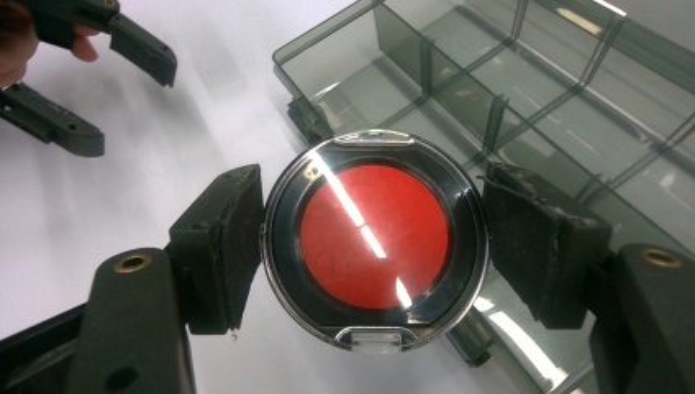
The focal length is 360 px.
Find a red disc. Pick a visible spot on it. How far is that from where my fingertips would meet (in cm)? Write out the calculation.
Where the fingertips would meet: at (374, 224), depth ~ 11.2 cm
Red disc: at (374, 229), depth ~ 8.9 cm
Ahead = object depth - fingertip depth = 8.9 - 11.2 = -2.3 cm
Right of the fingertips ~ -0.2 cm
Down from the fingertips ~ -0.1 cm
Straight-line distance = sqrt(ahead**2 + right**2 + down**2) = sqrt((-2.3)**2 + (-0.2)**2 + (-0.1)**2) = 2.3 cm
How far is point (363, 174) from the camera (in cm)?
9.2
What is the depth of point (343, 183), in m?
0.092
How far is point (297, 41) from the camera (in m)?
0.187
